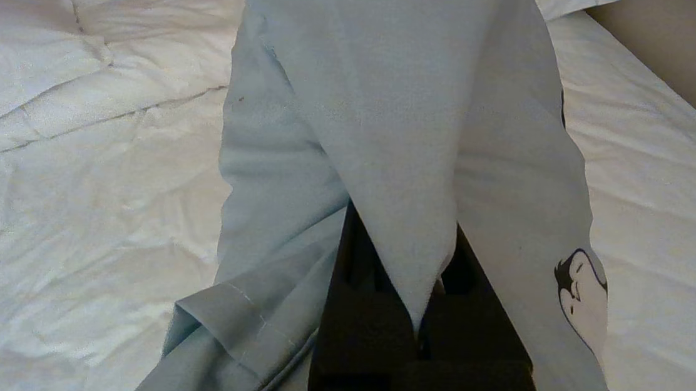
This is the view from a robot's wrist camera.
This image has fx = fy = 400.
the spot at 608,152 distance from viewpoint:
64.2 centimetres
line length the spot at 576,70 to the spot at 212,50:
75.6 centimetres
the spot at 608,152 to the spot at 690,32 dist:
28.6 centimetres
